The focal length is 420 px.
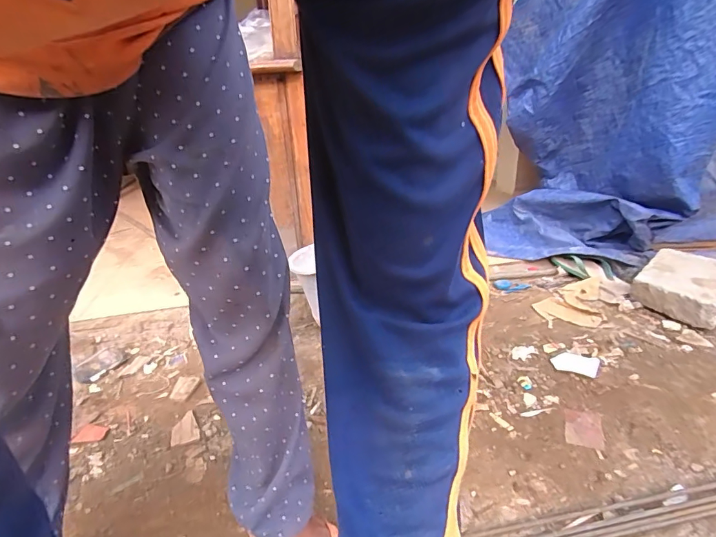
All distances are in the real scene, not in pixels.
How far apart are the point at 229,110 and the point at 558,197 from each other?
1.284 metres

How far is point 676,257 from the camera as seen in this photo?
126.5 cm

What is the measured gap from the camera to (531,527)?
0.657 m

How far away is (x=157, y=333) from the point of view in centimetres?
118.2

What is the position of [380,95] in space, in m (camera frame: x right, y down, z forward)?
(0.010, -0.079, 0.190)

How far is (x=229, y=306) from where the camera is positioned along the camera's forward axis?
468 millimetres

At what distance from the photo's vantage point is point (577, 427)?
0.835 meters

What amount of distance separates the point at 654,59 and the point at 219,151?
4.242 ft

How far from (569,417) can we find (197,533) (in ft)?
2.410

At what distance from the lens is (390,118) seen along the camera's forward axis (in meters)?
0.190

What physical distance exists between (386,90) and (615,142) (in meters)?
1.410

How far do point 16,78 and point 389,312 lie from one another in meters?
0.388

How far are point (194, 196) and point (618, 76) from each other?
139.8 cm

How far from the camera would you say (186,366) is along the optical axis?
3.497ft

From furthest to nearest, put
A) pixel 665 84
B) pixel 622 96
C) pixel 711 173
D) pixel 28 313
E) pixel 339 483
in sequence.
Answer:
pixel 711 173, pixel 622 96, pixel 665 84, pixel 28 313, pixel 339 483

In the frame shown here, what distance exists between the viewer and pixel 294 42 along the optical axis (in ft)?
3.462

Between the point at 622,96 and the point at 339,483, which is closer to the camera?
the point at 339,483

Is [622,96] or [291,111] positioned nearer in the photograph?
[291,111]

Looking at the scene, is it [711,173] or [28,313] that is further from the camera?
[711,173]

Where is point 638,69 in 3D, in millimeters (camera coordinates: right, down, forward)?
(816, -579, 1208)

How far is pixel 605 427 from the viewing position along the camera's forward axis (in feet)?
2.725

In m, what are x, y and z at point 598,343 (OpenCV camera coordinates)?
(0.600, 0.188, 1.040)

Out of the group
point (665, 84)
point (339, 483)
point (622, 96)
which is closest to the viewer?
point (339, 483)
